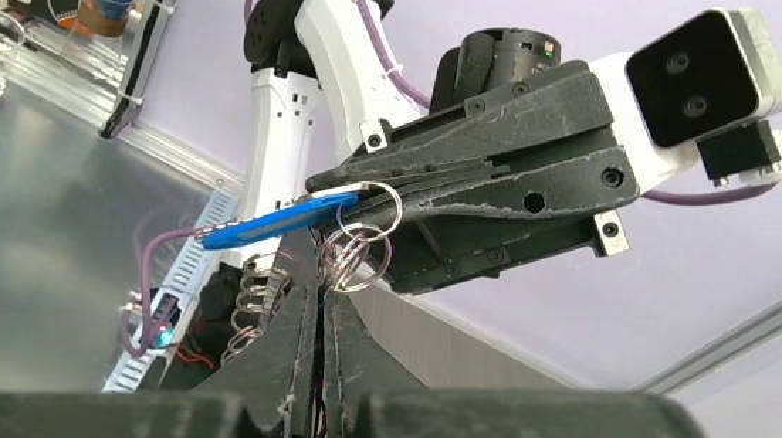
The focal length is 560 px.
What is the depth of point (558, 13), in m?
0.64
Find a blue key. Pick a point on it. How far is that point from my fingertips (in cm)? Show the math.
Where the fingertips would meet: pixel (319, 303), depth ~ 14.9 cm
Blue key: pixel (304, 214), depth ~ 14.7 cm
Forward = object depth - fingertip depth = 14.7 - 14.9 = -0.2 cm
Right of the fingertips ~ -0.4 cm
Down from the fingertips ~ -2.4 cm
Straight-line distance = sqrt(forward**2 + right**2 + down**2) = sqrt((-0.2)**2 + (-0.4)**2 + (-2.4)**2) = 2.4 cm
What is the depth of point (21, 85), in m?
0.76
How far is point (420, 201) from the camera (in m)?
0.17
